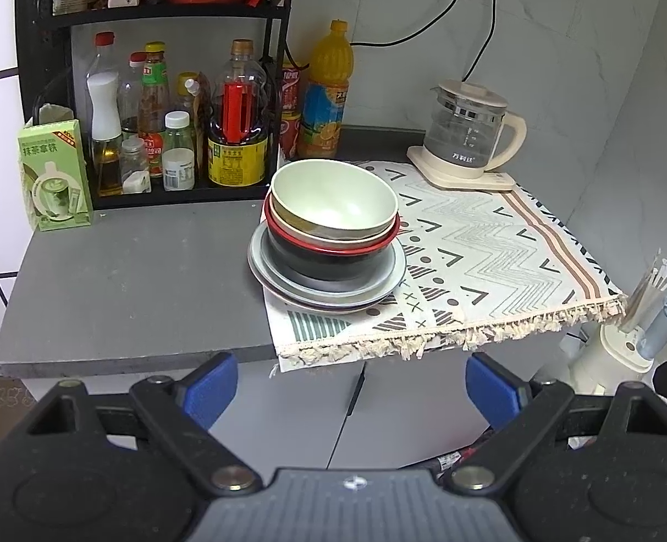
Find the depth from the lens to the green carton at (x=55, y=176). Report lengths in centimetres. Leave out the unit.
47.1
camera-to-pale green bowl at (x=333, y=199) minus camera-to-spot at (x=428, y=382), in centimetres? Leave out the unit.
-12.6
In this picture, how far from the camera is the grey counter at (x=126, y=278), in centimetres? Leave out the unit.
48.5
